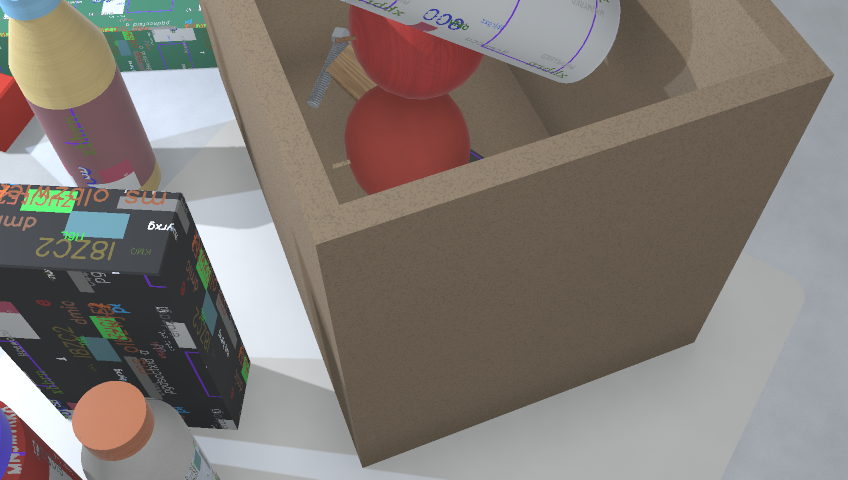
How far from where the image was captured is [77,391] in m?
0.466

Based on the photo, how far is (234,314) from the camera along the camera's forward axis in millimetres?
536

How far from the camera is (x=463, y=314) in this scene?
382 mm

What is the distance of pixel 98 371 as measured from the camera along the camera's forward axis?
0.442 metres

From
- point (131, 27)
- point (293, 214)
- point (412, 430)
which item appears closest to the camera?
point (293, 214)

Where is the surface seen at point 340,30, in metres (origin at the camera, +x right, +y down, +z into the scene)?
(-0.052, -0.130, 0.570)

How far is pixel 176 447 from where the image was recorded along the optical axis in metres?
0.399

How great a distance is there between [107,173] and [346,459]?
8.70 inches

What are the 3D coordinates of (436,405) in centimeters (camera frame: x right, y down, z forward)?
(0.6, 8.2, 45.3)

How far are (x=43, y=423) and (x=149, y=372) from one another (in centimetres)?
10.5

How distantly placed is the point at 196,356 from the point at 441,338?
0.378 feet

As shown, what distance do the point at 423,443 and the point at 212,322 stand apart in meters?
0.133

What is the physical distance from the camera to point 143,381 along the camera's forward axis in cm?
44.9

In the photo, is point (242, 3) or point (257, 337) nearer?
point (242, 3)

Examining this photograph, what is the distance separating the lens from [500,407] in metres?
0.489

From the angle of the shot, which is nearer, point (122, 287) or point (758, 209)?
point (122, 287)

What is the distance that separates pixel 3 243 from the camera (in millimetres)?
367
